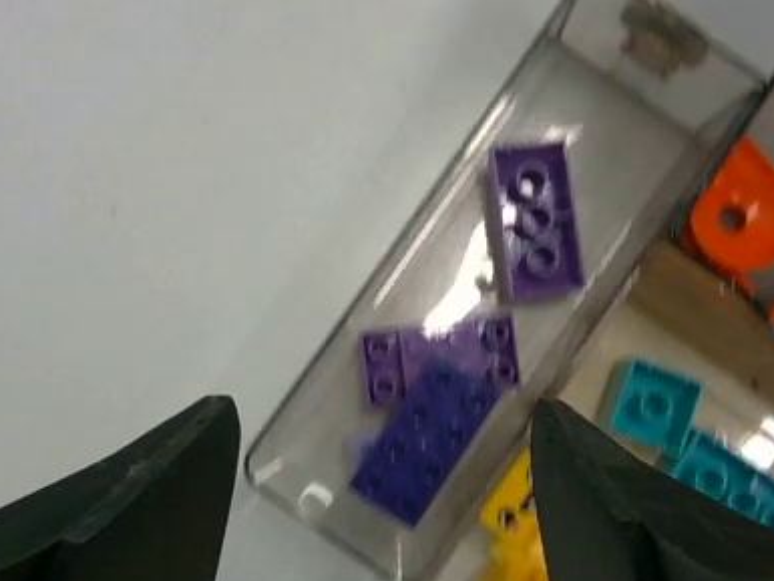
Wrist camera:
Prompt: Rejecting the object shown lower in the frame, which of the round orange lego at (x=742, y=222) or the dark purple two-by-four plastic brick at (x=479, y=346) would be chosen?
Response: the round orange lego

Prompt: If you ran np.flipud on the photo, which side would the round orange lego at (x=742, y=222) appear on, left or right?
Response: right

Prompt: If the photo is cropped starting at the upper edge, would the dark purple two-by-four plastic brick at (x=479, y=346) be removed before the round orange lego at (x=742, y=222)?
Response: no

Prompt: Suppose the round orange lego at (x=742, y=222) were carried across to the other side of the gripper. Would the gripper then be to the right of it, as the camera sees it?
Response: yes

